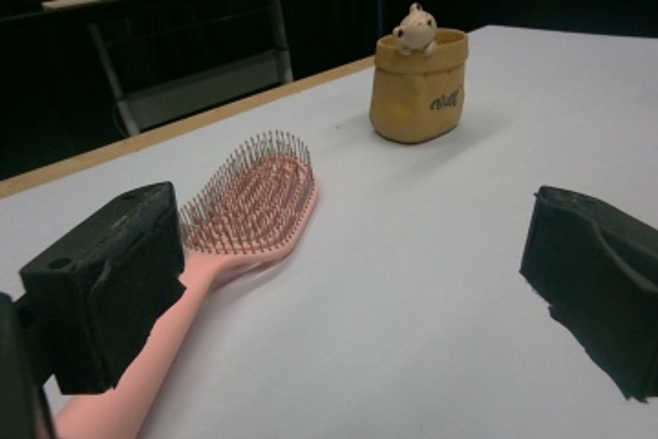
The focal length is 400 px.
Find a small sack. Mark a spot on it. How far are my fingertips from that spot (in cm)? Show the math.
Where the fingertips would meet: pixel (360, 226), depth ≈ 11.2 cm
Small sack: pixel (417, 96), depth ≈ 31.8 cm
Forward = object depth - fingertip depth = 31.8 - 11.2 = 20.6 cm
Right of the fingertips ≈ 6.4 cm
Down from the fingertips ≈ -10.1 cm
Straight-line distance = √(forward² + right² + down²) = √(20.6² + 6.4² + (-10.1)²) = 23.8 cm
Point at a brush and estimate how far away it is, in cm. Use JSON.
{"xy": [244, 220], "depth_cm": 24.7}
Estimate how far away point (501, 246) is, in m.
0.229
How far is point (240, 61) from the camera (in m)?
1.748
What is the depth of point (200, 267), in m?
0.205
